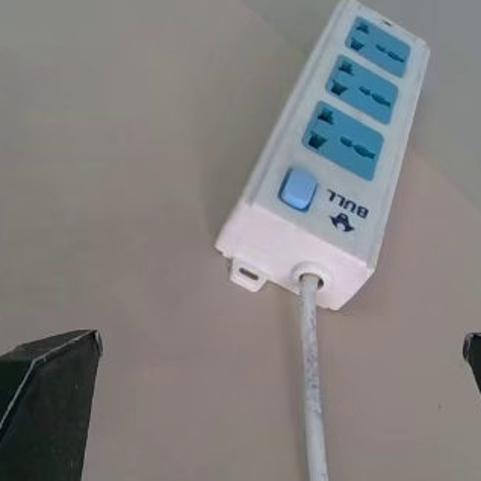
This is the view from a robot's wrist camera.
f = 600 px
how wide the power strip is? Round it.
around 2 inches
